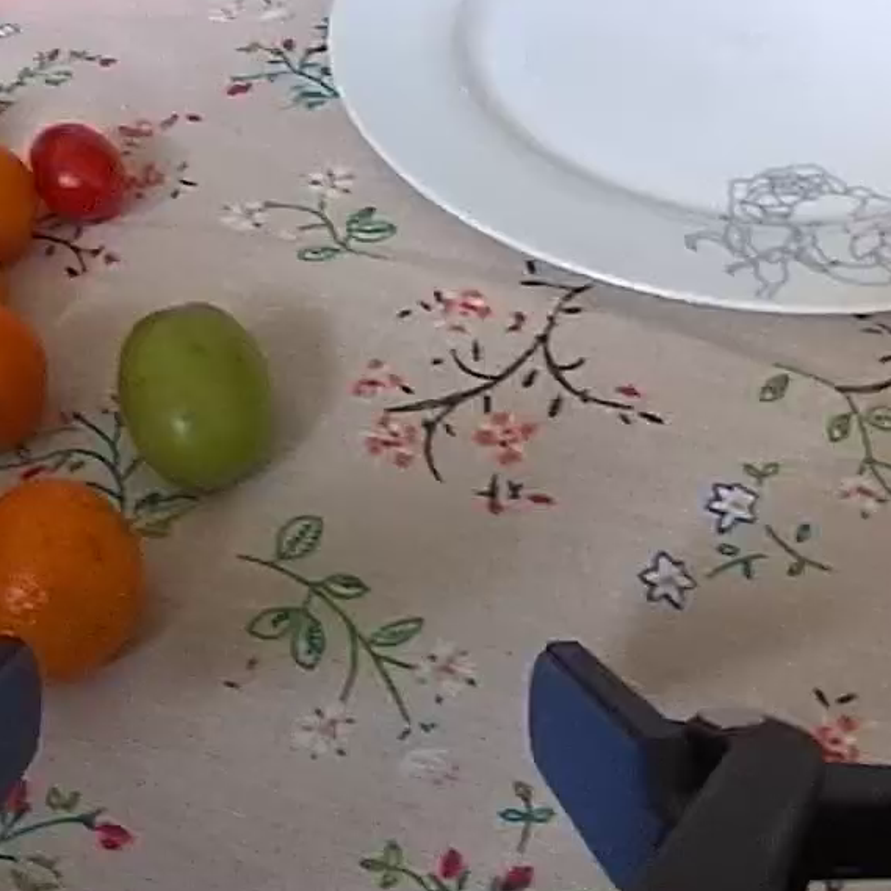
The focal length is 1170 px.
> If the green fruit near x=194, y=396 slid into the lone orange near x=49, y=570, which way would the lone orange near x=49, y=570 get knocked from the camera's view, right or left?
left
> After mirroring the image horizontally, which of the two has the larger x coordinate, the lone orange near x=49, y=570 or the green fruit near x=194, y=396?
the lone orange
